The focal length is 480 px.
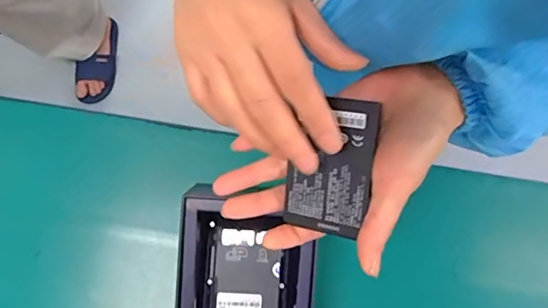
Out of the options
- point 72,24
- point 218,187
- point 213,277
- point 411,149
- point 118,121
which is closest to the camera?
point 411,149

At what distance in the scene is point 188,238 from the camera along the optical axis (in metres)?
0.388

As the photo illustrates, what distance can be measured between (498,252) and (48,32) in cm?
103.5

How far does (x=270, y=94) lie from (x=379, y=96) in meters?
0.084

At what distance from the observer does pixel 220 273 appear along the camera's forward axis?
1.405ft

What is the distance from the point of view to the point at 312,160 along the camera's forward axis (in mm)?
281

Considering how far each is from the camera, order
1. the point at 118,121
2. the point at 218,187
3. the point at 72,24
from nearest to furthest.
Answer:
the point at 218,187 → the point at 118,121 → the point at 72,24

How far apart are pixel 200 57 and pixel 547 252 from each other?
0.551 meters

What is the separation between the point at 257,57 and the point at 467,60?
0.122 meters

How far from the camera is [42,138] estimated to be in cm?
56.4

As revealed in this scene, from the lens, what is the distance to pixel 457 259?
0.634 m

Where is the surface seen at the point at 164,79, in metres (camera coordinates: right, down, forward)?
(-0.300, -0.205, 1.308)

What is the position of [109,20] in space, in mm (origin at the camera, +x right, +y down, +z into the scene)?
(-442, -358, 1278)

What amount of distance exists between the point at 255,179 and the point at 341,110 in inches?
3.05

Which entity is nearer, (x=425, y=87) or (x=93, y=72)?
(x=425, y=87)

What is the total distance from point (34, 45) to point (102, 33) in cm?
19.2

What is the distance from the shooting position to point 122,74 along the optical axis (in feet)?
4.206

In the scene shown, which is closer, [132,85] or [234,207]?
[234,207]

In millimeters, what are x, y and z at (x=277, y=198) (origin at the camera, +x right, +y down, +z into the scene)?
(3, 31, 332)

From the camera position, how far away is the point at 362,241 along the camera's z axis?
0.966 ft

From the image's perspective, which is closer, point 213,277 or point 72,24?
point 213,277

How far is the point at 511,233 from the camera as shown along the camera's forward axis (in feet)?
2.037

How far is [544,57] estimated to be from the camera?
11.13 inches
